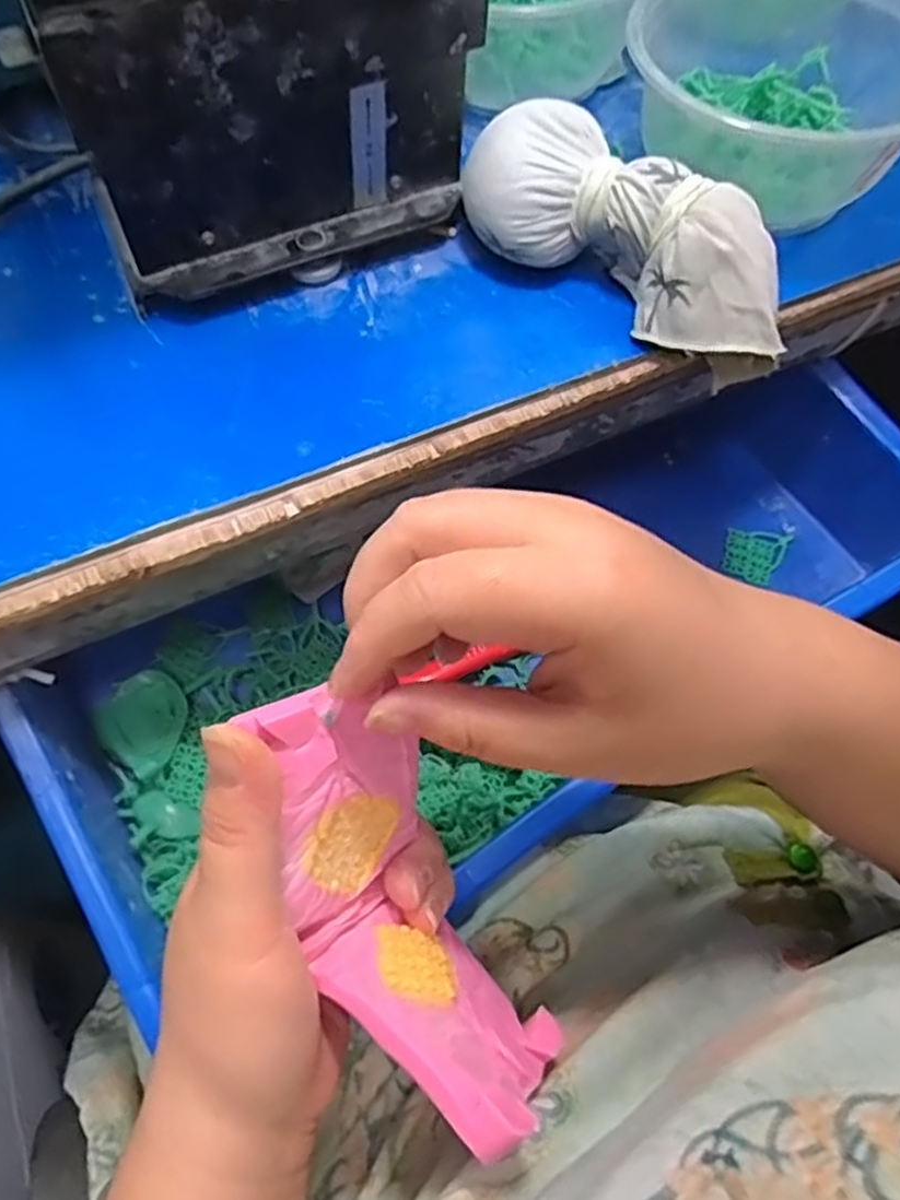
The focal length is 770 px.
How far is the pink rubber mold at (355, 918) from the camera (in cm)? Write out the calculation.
Edge pixels: (284, 697), (511, 1152)
True span ≈ 14.2 cm
Span in the image = √((511 − 284)² + (1152 − 697)²) = 508 px
Distance from the camera = focal length × true span ÷ span in the image = 770 × 14.2 ÷ 508 = 21.5 cm
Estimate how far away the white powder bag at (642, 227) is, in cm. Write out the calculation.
Edge pixels: (469, 150), (785, 350)
True span ≈ 15.2 cm
Span in the image = √((785 − 469)² + (350 − 150)²) = 374 px
Distance from the camera = focal length × true span ÷ span in the image = 770 × 15.2 ÷ 374 = 31.3 cm
